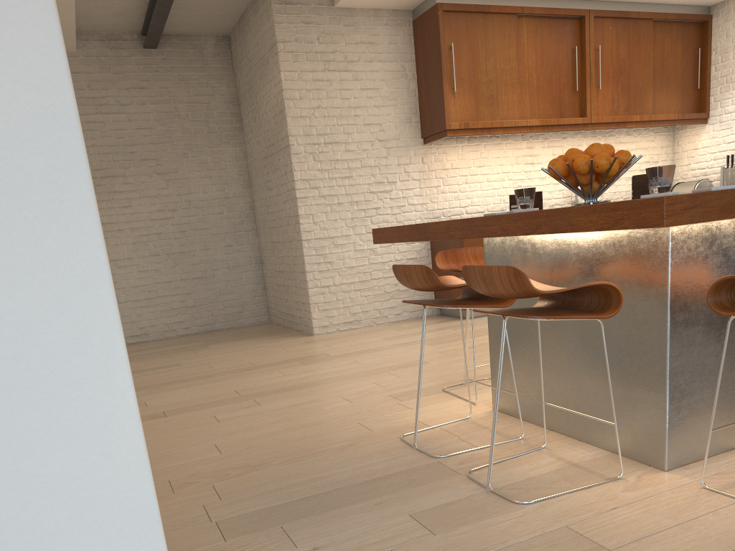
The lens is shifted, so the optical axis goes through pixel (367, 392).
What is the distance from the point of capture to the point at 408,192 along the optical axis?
19.8 ft

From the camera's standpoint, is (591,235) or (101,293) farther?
(591,235)

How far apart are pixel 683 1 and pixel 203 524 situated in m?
7.13

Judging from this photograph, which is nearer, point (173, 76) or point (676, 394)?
point (676, 394)

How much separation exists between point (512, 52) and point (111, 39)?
3.87 m

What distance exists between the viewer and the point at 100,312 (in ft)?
3.92

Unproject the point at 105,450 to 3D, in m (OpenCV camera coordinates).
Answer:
(-0.52, 0.12, 1.24)

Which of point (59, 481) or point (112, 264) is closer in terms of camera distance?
point (59, 481)

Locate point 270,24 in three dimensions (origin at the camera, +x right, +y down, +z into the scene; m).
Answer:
(-0.83, -3.15, 5.36)

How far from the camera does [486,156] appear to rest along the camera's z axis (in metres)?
6.31

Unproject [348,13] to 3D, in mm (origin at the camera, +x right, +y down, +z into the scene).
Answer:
(-167, -3321, 5494)

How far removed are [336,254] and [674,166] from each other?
410cm

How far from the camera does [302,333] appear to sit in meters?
6.19

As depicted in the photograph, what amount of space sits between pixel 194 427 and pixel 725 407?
245cm

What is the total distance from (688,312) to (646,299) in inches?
5.4

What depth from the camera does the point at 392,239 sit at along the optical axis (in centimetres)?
282

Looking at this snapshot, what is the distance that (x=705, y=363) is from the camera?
214 cm

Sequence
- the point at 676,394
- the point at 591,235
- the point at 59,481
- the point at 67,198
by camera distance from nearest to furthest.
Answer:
1. the point at 67,198
2. the point at 59,481
3. the point at 676,394
4. the point at 591,235

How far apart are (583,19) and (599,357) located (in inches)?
202

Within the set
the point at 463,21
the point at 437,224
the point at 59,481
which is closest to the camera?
the point at 59,481

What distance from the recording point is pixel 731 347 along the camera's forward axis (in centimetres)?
218

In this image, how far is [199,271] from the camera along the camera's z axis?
6.88 meters

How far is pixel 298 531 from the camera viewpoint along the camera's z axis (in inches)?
79.5
